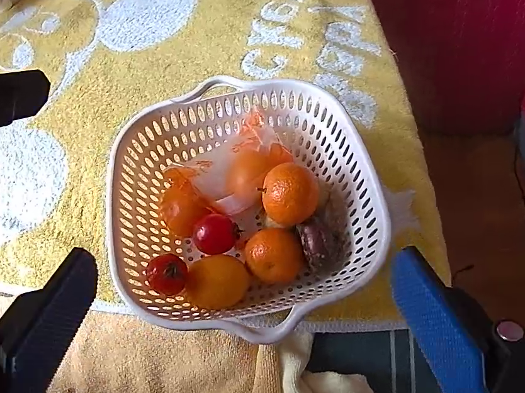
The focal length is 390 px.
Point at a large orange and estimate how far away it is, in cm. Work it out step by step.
Position in the image: (288, 186)
Endpoints: (290, 163), (290, 225)
Size in the image = 225 - 163 = 62 px
Physical size ≈ 4.0 cm
Depth = focal length * physical size / size in the image = 390 * 4.0 / 62 = 25.2 cm
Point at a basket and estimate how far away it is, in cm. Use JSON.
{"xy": [176, 129], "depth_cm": 29.3}
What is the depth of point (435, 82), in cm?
107.7
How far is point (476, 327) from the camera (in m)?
0.071
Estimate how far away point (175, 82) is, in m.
0.396
